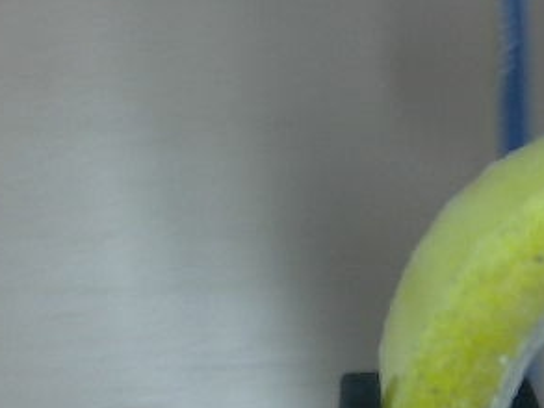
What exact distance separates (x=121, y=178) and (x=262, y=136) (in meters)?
0.05

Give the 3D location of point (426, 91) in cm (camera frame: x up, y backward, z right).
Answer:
(3.8, -28.9, 5.2)

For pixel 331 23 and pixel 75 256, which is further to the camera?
pixel 75 256

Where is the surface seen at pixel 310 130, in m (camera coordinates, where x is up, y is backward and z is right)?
(0.025, -0.296, 0.013)

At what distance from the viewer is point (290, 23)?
0.29 metres

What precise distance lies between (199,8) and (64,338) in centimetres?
12.7

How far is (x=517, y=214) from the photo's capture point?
4.89 inches

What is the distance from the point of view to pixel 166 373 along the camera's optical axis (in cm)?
32.1

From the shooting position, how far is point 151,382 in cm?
32.2

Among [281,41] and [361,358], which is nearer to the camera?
[281,41]

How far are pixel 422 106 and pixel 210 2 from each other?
7.8cm

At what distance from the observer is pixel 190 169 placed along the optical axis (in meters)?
0.30

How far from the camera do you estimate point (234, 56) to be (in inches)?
11.51

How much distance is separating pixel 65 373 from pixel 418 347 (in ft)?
0.73

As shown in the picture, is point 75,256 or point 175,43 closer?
point 175,43

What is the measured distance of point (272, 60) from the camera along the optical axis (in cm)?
29.1

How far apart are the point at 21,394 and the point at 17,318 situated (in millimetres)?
30

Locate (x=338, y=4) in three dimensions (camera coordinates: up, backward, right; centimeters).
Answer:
(6.5, -28.5, 2.2)

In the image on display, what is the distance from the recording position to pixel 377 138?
294 mm

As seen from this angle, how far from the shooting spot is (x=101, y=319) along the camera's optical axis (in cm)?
31.9
